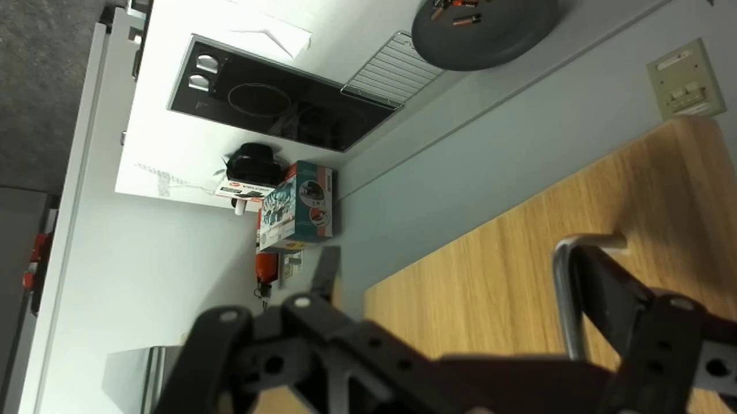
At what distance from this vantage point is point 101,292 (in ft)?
4.908

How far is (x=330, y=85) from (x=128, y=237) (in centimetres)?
110.3

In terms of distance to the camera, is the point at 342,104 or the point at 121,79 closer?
the point at 342,104

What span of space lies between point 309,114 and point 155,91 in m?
0.359

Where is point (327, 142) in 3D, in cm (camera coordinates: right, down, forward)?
(-12.4, -19.1, 124.7)

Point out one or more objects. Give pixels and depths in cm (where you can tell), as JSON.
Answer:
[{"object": "dark pan", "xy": [483, 34], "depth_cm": 79.7}, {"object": "wooden cabinet door", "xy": [495, 276]}, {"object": "cooktop", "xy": [258, 97], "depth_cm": 100.7}, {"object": "curved metal handle", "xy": [568, 288], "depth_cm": 15.6}]

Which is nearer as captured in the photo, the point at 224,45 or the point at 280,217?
the point at 224,45

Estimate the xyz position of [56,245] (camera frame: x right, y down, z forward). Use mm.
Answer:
(-1108, 134, 1492)

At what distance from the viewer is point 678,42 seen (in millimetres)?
610

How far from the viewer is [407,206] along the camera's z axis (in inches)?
42.69

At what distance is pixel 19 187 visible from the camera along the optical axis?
3890mm

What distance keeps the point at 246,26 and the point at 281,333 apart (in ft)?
2.616

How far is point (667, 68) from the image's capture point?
0.619m

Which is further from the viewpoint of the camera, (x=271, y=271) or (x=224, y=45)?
(x=271, y=271)

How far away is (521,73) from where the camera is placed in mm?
836

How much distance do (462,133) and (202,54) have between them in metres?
0.575

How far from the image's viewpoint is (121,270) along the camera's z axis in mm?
1547

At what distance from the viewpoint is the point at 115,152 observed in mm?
1687
